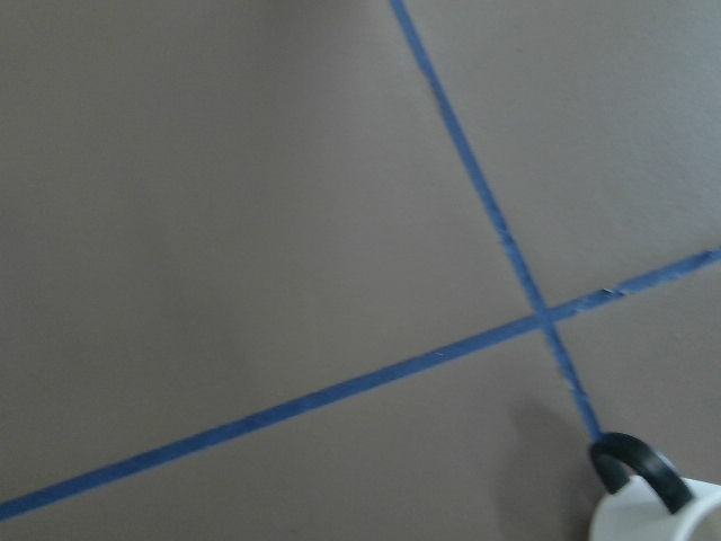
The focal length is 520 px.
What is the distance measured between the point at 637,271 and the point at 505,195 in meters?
0.103

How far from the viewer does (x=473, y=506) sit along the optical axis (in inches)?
12.63

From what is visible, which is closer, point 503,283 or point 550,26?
point 503,283

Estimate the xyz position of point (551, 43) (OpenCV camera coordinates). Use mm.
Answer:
(144, -174, 396)

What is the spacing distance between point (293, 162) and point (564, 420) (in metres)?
0.249

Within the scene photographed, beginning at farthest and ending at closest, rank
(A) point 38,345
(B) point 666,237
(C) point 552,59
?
(C) point 552,59 → (B) point 666,237 → (A) point 38,345

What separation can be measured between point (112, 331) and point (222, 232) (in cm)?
9.5

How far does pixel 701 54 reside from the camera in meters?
0.399

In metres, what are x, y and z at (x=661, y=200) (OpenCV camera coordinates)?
(0.213, -0.052, 0.371)

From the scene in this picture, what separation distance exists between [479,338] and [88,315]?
10.01 inches

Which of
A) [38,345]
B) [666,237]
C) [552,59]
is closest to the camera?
[38,345]

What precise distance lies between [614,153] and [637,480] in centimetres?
22.1

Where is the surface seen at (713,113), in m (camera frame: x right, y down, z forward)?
(0.263, -0.119, 0.388)

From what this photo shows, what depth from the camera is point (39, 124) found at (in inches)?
14.45

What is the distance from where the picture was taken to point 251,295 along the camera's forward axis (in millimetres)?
345

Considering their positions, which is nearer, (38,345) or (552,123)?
(38,345)

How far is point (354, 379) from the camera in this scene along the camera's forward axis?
33.6cm

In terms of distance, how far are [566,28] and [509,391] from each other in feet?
0.909

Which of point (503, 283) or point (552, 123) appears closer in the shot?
point (503, 283)

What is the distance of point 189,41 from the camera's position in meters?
0.386

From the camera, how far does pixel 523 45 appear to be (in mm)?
395

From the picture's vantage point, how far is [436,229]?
0.360 meters

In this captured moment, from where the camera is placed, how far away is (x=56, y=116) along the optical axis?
1.210 feet
